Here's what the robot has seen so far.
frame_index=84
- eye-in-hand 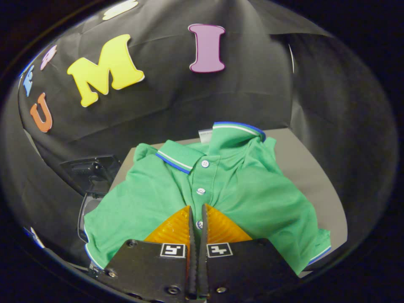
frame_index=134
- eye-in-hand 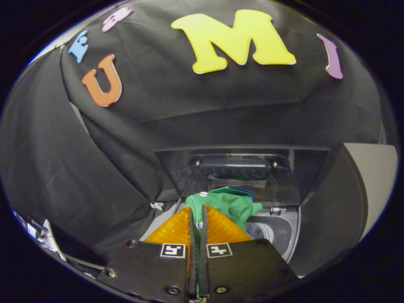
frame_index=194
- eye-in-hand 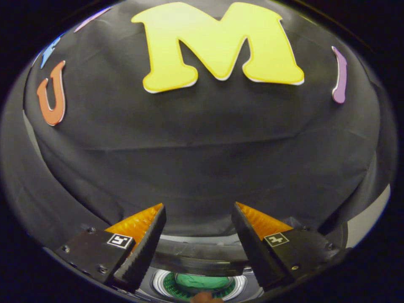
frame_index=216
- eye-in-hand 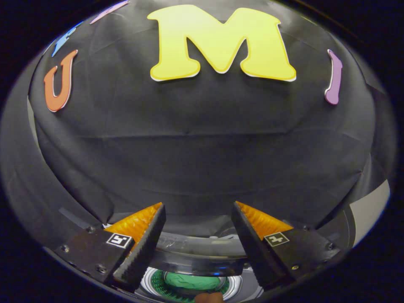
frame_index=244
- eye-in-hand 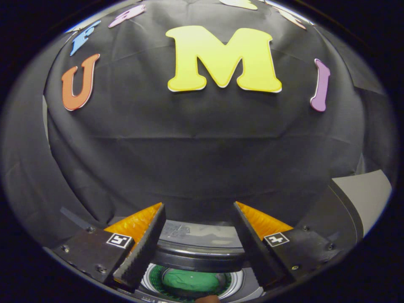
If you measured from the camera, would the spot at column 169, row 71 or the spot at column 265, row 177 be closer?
spot at column 169, row 71

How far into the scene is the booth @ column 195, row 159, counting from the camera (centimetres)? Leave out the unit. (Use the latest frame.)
49.1

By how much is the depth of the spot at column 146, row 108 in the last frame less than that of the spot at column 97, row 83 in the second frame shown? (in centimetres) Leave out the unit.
6.4

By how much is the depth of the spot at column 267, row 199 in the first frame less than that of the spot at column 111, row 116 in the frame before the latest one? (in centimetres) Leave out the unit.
21.3

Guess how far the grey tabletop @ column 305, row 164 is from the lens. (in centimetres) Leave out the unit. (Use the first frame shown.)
18.4

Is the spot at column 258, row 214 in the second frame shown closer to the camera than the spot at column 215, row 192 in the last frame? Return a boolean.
true

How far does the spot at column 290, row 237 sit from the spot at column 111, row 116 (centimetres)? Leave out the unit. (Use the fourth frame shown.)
48.3

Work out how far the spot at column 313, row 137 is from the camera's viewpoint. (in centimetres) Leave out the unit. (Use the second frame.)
47.5

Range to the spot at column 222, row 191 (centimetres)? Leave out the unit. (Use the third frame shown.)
48.1

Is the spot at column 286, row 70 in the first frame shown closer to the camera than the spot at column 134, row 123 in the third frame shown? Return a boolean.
false

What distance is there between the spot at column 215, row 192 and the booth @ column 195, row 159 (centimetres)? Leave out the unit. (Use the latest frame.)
19.4

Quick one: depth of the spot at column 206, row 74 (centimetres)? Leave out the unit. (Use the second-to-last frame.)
27.0

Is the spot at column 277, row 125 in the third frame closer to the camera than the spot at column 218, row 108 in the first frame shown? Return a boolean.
true

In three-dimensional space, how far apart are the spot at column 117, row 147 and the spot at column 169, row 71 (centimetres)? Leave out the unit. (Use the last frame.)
39.8

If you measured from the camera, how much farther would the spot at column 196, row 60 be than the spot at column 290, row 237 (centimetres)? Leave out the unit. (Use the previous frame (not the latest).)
18.8

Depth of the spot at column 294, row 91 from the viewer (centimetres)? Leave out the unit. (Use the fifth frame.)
34.9

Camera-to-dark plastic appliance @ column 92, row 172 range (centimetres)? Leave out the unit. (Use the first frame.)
33.4

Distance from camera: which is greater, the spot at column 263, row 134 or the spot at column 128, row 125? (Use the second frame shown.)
spot at column 128, row 125

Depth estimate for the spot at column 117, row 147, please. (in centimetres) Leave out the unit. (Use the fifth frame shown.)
49.1

